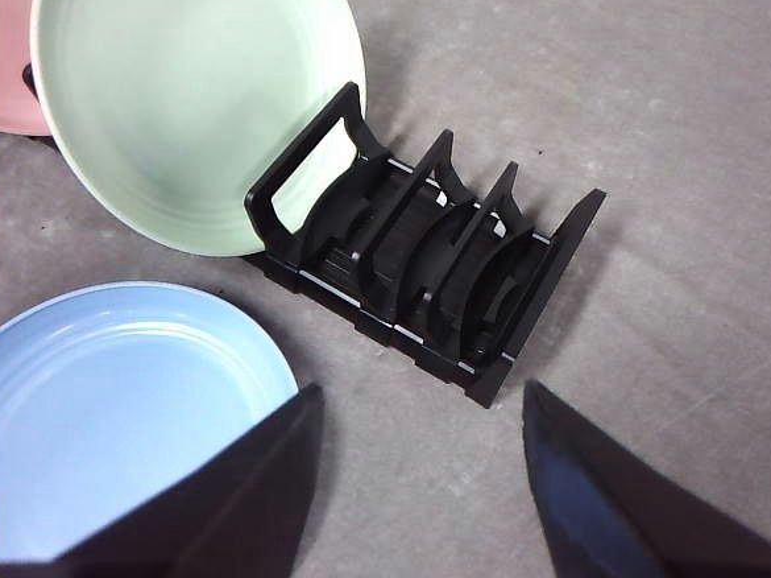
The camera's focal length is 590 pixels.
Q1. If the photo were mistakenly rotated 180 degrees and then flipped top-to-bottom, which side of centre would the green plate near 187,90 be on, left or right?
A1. Right

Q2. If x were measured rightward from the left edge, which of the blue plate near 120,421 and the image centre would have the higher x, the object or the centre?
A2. The centre

